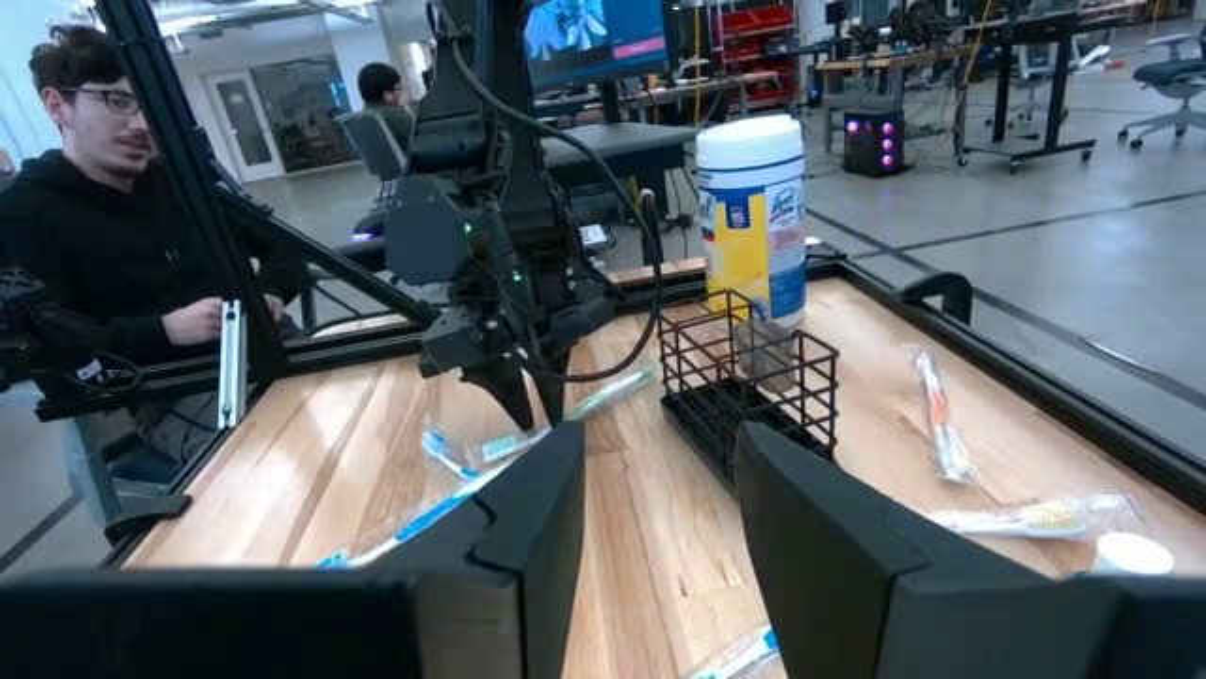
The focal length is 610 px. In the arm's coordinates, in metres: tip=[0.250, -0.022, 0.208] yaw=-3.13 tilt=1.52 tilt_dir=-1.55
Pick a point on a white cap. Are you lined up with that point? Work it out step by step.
White cap: at (1133, 555)
Spot straight below the gripper: below the image
Gap right in the image ≈ 0.254 m
Gap up in the image ≈ 0.171 m
Image right, in the arm's axes = (cos(yaw), sin(yaw)) = (cos(-3.13), sin(-3.13)) = (-1.000, -0.012)
Image up, in the arm's axes = (-sin(yaw), cos(yaw)) = (0.012, -1.000)
Move = gap right × image right + gap up × image up = 0.254 × (-1.000, -0.012) + 0.171 × (0.012, -1.000) = (-0.252, -0.174) m
Target = tip + move = (0.250, -0.022) + (-0.252, -0.174) = (-0.002, -0.196) m
Length of the move = √((-0.252)² + (-0.174)²) = 0.306 m
Lined up (within 0.02 m)? 0.306 ≥ 0.02, so no
